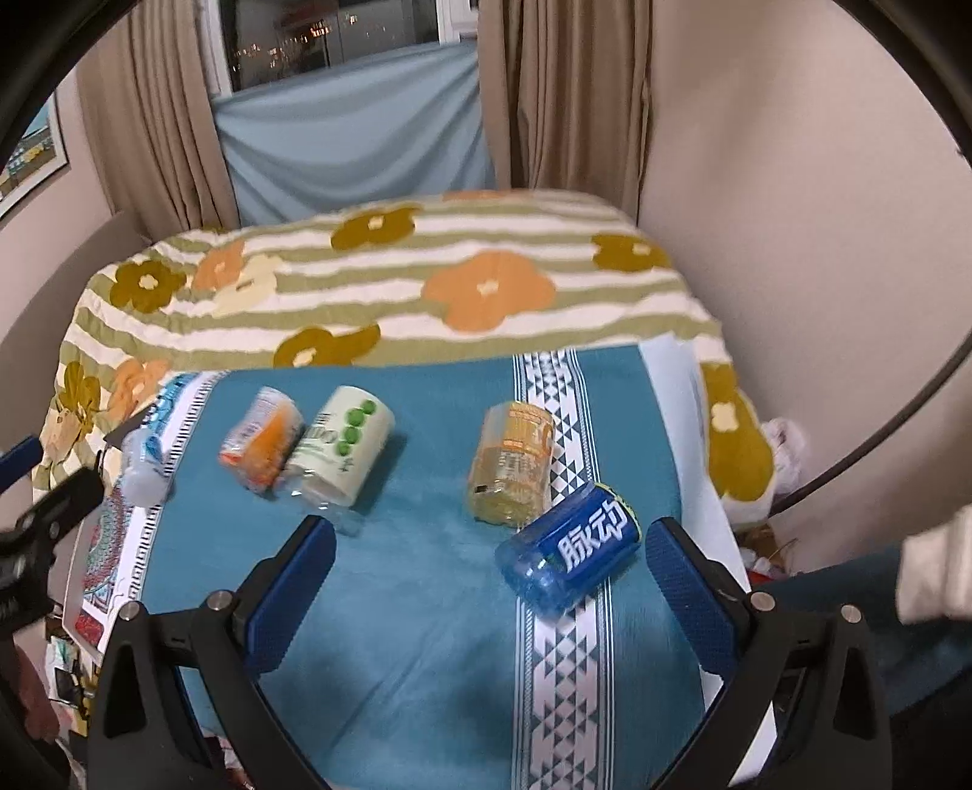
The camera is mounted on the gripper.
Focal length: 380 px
Measured point to point, the orange cup at [265, 441] and the white cup at [341, 450] are 9 centimetres apart.
Measured point to point, the yellow cup at [514, 462] and the blue cup at [571, 550] are 7 centimetres apart.
The overall length of the yellow cup at [514, 462] works out to 10 centimetres.
Relative to the camera, the blue cup at [571, 550] sits at a depth of 21 centimetres.
The physical width of the yellow cup at [514, 462] comes out to 6 centimetres.
